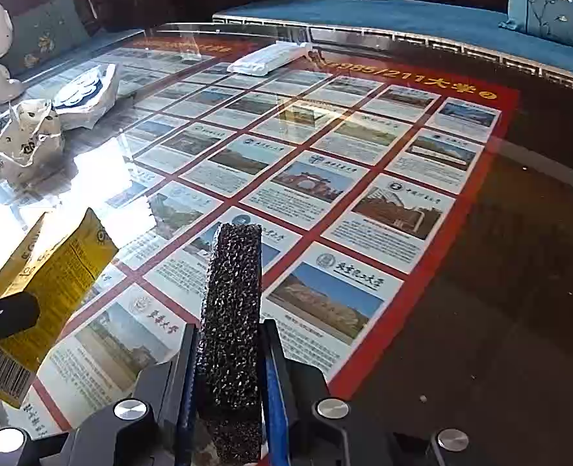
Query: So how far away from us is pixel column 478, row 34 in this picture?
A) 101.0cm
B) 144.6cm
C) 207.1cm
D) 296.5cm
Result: A)
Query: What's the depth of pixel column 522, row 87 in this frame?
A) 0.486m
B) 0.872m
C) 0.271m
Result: A)
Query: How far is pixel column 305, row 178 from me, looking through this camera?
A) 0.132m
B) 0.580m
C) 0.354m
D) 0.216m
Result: C)
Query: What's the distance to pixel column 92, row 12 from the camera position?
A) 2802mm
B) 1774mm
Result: B)
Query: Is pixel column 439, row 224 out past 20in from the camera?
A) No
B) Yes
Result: A)
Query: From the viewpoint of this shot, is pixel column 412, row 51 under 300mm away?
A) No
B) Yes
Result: A)
